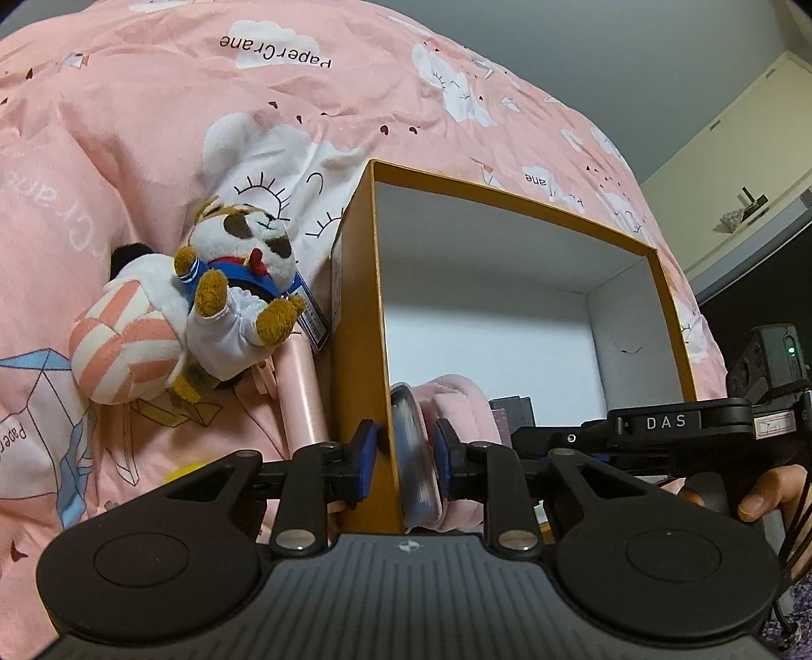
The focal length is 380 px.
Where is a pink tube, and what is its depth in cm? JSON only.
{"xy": [302, 391], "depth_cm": 23.3}
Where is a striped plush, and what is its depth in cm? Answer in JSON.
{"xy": [127, 351], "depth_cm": 13.8}
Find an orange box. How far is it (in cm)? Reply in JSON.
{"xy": [356, 315], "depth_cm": 21.5}
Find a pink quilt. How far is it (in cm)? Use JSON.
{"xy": [153, 127], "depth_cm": 19.4}
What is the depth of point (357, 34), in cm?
48.9
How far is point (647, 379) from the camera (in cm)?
32.8
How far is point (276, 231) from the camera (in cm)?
20.4
